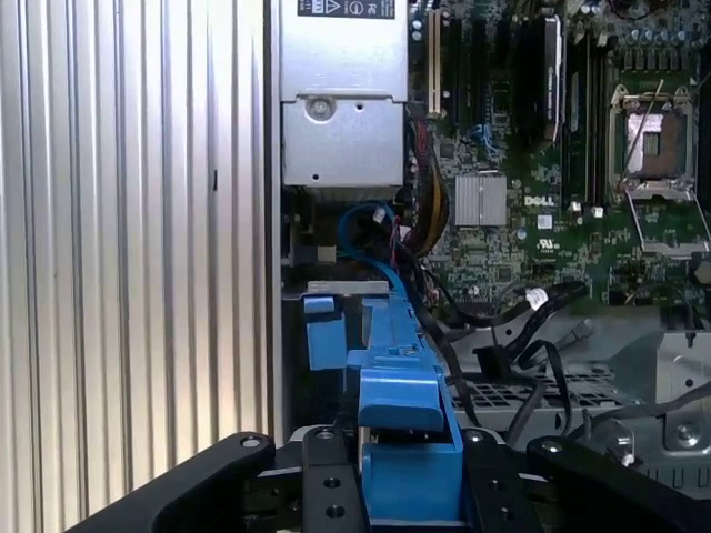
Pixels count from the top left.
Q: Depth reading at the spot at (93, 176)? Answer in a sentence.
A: It's about 0.384 m away.
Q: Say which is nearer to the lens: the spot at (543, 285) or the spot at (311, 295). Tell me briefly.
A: Looks like the spot at (311, 295).
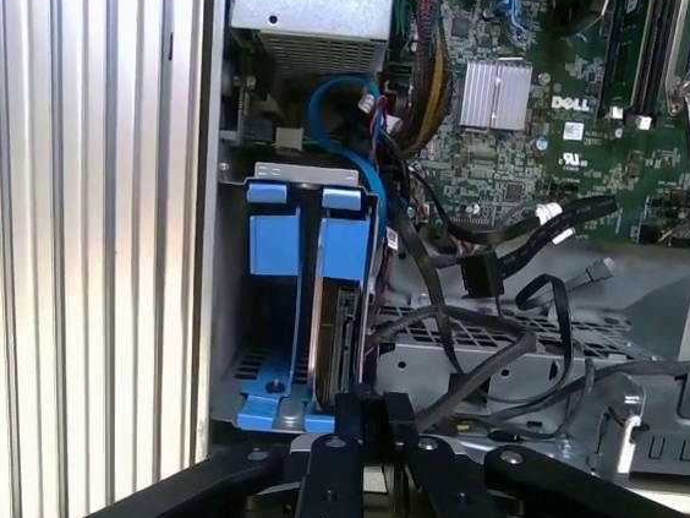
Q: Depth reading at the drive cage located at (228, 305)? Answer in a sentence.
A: It's about 0.257 m away.
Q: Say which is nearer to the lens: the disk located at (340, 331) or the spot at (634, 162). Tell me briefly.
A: Looks like the disk located at (340, 331).
